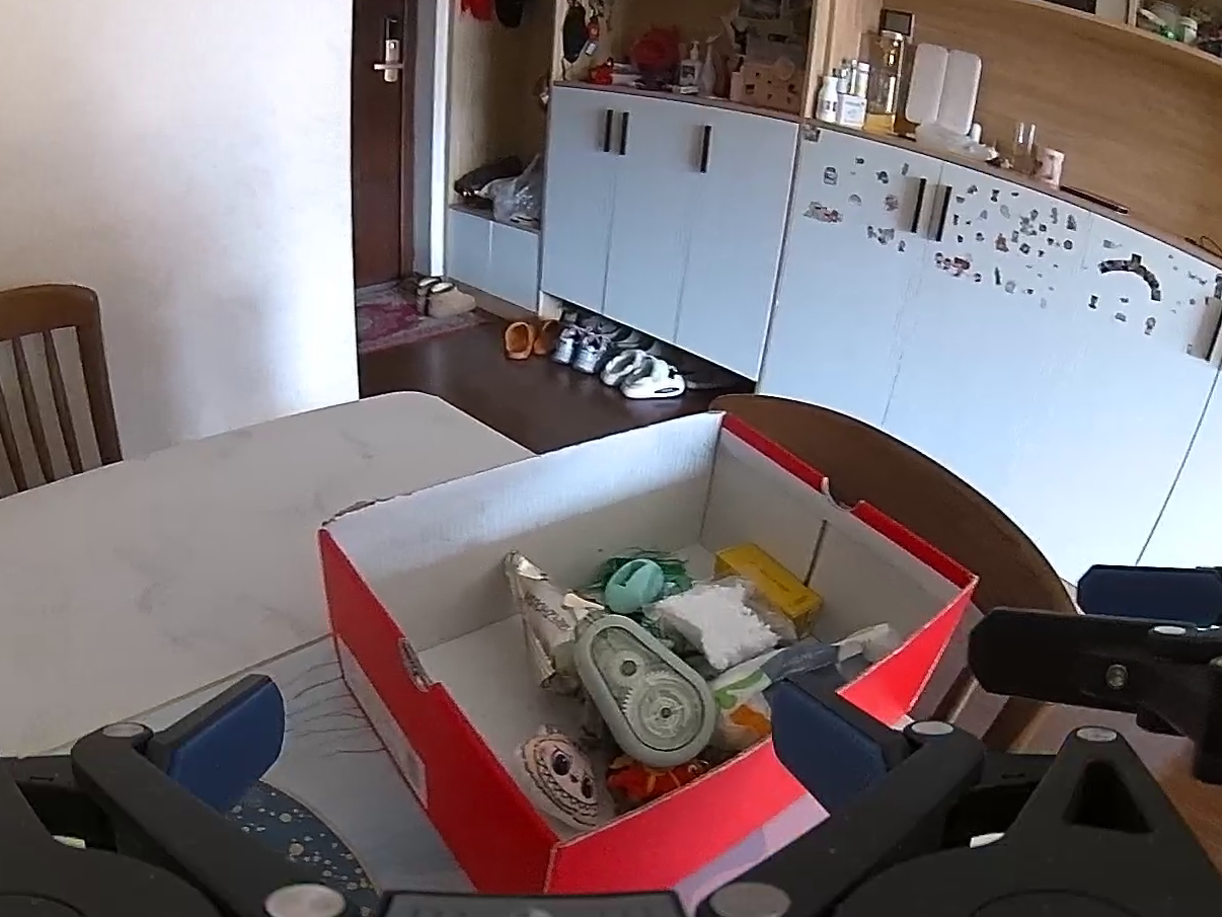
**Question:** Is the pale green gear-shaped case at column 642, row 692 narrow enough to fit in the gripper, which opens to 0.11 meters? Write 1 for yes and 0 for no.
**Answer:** 1

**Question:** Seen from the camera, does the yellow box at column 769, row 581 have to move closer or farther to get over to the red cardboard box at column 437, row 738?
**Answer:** closer

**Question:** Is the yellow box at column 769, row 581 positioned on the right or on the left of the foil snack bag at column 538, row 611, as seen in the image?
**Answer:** right

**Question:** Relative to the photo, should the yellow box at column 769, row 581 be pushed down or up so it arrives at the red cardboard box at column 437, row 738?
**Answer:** down

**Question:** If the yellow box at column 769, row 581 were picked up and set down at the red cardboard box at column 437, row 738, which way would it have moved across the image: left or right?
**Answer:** left

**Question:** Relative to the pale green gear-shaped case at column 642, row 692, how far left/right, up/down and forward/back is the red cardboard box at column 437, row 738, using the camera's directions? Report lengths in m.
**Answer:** 0.090 meters to the left, 0.005 meters down, 0.054 meters back

